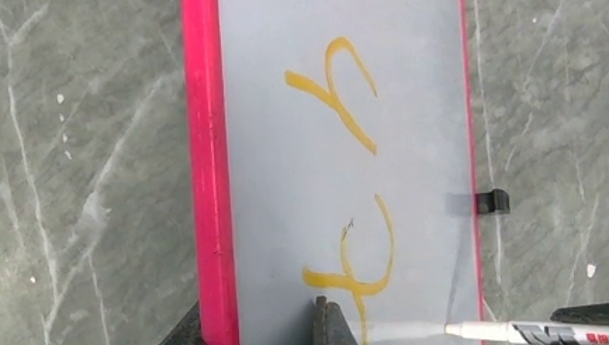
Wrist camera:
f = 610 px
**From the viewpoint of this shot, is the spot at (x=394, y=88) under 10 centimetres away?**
No

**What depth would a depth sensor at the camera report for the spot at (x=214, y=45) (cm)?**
11.4 centimetres

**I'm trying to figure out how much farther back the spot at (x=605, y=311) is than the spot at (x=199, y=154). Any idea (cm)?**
12.1 centimetres

